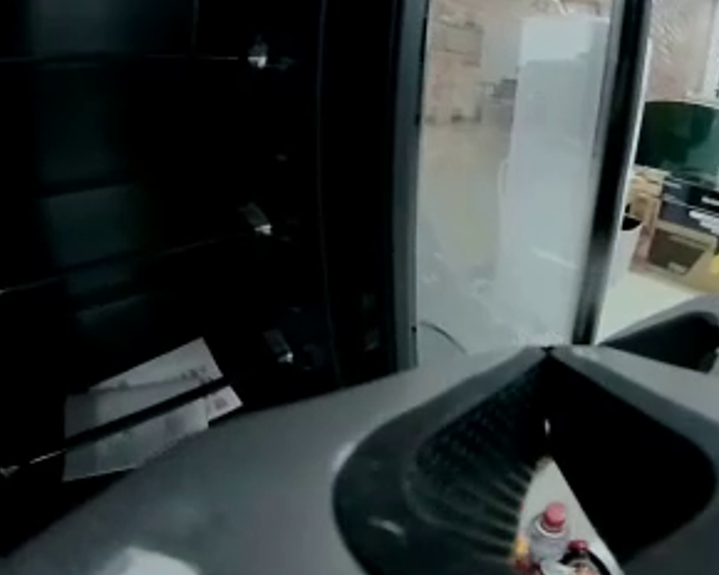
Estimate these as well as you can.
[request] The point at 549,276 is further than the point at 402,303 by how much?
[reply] Approx. 190 mm
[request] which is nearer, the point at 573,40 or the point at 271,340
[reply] The point at 573,40
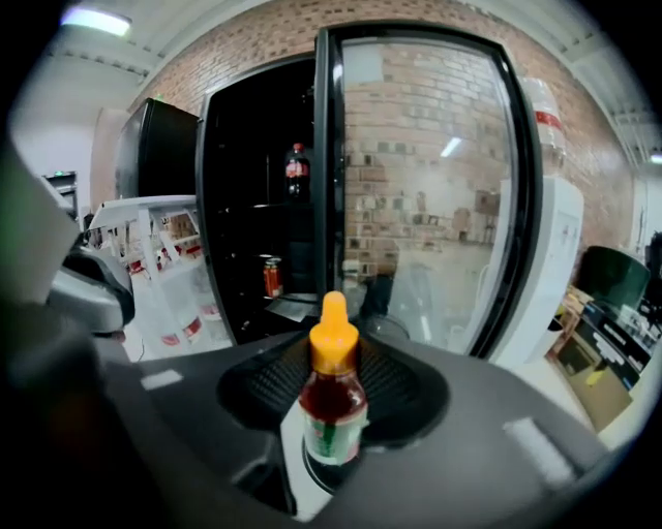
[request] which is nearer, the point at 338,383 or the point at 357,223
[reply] The point at 338,383
